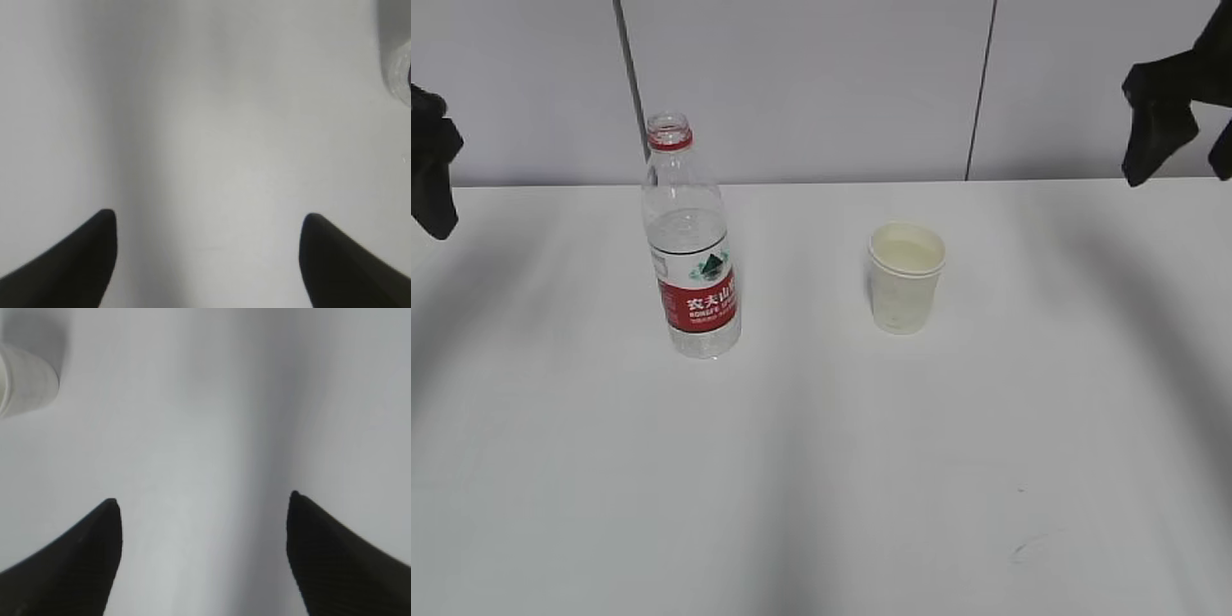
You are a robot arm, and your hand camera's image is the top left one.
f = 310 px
end effector lateral offset to the bottle at [396, 58]:
16.0 cm right
remaining stroke from the jaw tips to the bottle at [396, 58]:
18.1 cm
